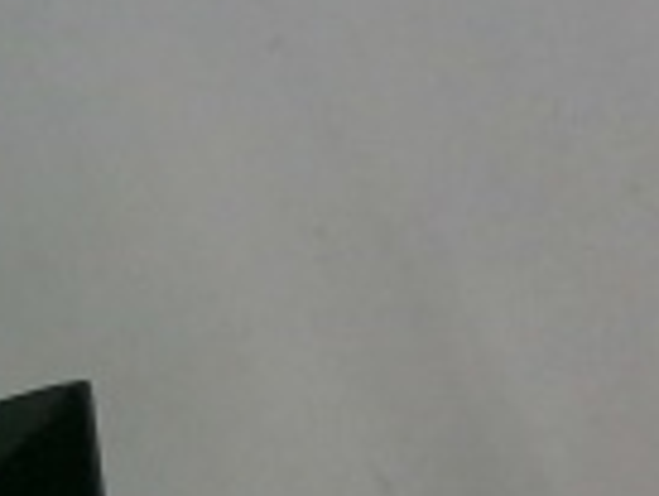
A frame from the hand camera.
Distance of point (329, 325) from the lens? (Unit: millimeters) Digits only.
256
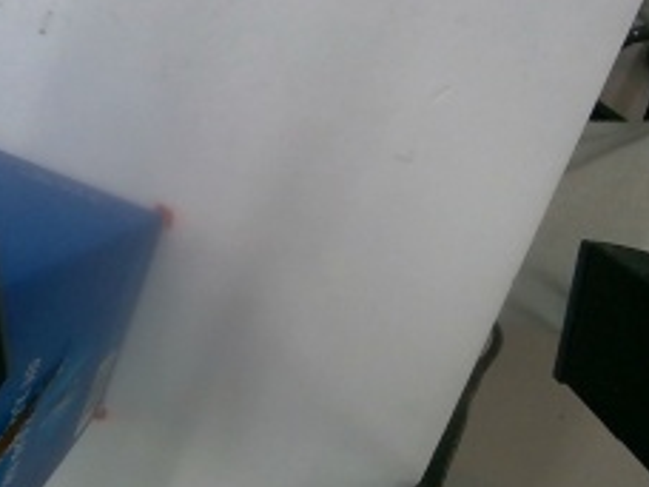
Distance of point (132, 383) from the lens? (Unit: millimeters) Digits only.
269
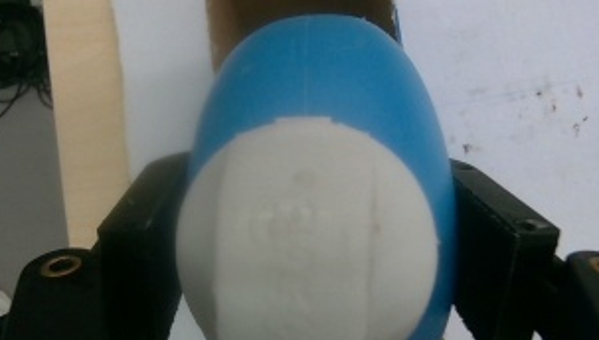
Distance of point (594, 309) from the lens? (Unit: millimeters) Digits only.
64
